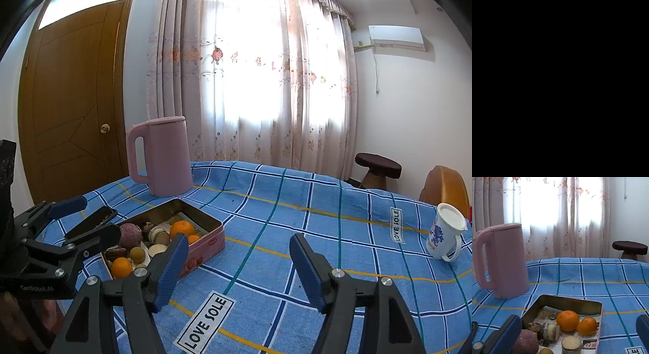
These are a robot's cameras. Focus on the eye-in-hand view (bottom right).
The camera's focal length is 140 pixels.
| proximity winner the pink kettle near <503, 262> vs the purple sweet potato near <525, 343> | purple sweet potato |
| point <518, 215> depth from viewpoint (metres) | 1.02 |
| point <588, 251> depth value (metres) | 2.06 |
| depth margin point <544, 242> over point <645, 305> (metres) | 1.02 |
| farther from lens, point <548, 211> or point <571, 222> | point <571, 222> |
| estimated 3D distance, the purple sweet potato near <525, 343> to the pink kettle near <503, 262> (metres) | 0.25 |
